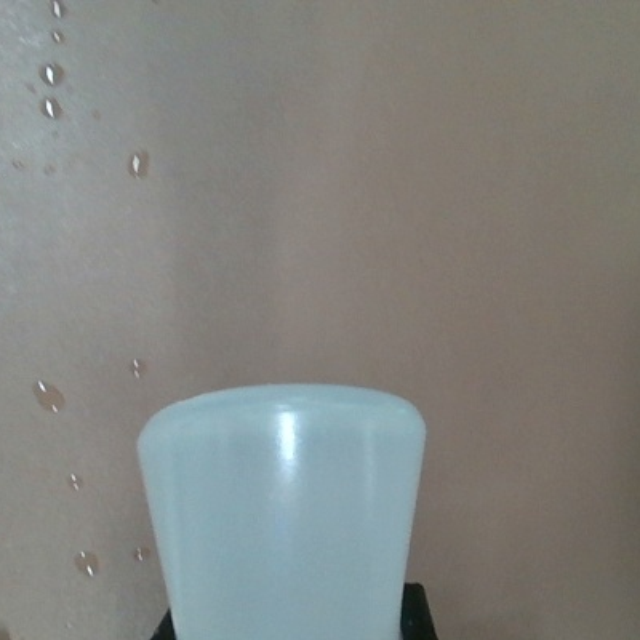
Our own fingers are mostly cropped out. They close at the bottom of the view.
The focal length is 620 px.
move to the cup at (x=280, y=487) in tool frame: 0.2 centimeters to the left, then 4.4 centimeters up, then 3.5 centimeters back.
